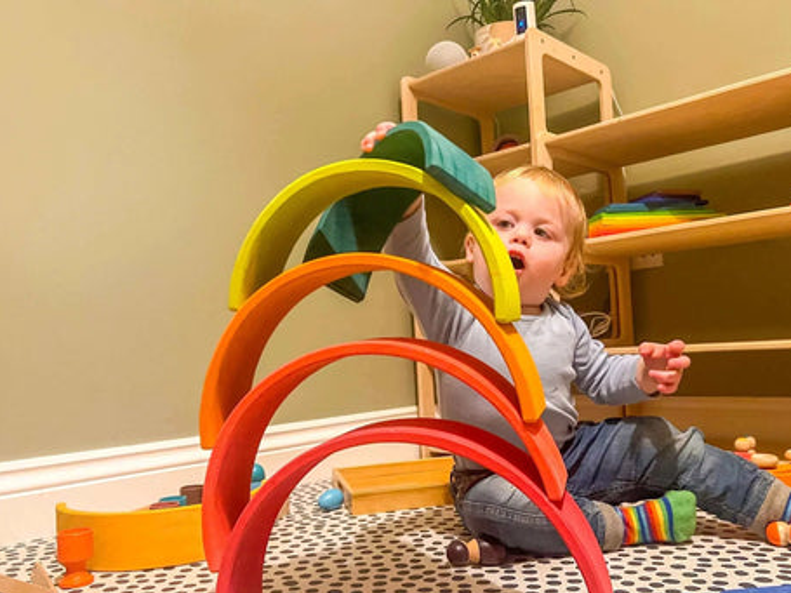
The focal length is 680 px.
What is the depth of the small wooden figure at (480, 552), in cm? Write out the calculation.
Opposite edges: (445, 553), (507, 552)
Real size ~ 9.0 cm
Size in pixels = sqrt((507 - 445)**2 + (553 - 552)**2) = 62 px
Depth = focal length * real size / size in pixels = 680 * 9.0 / 62 = 98.7 cm
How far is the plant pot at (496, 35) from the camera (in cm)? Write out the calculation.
Opposite edges: (473, 43), (515, 29)
Real size ~ 12.7 cm
Size in pixels = sqrt((515 - 473)**2 + (43 - 29)**2) = 44 px
Depth = focal length * real size / size in pixels = 680 * 12.7 / 44 = 196.3 cm
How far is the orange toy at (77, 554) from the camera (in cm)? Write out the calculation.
Opposite edges: (75, 527), (75, 588)
Real size ~ 8.9 cm
Size in pixels = 588 - 527 = 61 px
Depth = focal length * real size / size in pixels = 680 * 8.9 / 61 = 99.2 cm
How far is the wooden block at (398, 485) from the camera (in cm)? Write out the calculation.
Opposite edges: (333, 482), (451, 468)
Real size ~ 24.1 cm
Size in pixels = sqrt((451 - 333)**2 + (482 - 468)**2) = 119 px
Depth = focal length * real size / size in pixels = 680 * 24.1 / 119 = 137.7 cm
